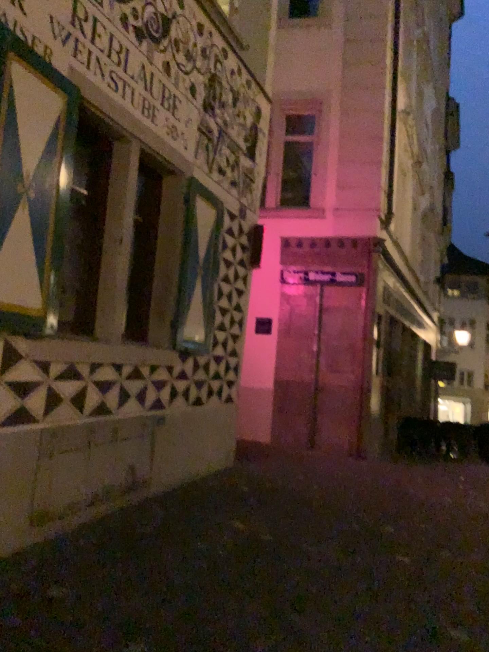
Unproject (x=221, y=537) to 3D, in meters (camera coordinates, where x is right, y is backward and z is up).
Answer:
(-0.15, -3.80, -1.52)

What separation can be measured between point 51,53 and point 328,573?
3611 millimetres

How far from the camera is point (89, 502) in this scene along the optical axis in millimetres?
3848

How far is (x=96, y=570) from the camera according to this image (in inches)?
121

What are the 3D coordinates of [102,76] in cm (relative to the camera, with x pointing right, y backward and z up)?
(-99, -380, 169)

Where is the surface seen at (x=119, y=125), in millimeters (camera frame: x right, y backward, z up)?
(-902, -3977, 1413)

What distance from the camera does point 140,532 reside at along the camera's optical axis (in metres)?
3.75

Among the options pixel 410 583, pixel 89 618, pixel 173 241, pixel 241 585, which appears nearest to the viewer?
pixel 89 618

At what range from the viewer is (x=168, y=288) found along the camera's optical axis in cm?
489

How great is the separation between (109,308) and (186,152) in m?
1.63

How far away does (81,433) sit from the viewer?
12.4 ft

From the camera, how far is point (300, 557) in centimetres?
356

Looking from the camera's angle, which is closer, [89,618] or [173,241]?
[89,618]

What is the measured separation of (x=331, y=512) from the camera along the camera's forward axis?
15.9 feet

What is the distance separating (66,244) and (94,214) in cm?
81

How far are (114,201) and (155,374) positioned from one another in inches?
58.6

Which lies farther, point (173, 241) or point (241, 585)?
point (173, 241)

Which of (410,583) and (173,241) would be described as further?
(173,241)

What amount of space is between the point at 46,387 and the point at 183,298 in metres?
1.78

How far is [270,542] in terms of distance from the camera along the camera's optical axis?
3787 millimetres

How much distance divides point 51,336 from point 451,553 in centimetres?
308

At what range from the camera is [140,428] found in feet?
14.9

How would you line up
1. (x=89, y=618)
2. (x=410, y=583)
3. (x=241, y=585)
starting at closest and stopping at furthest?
(x=89, y=618) < (x=241, y=585) < (x=410, y=583)
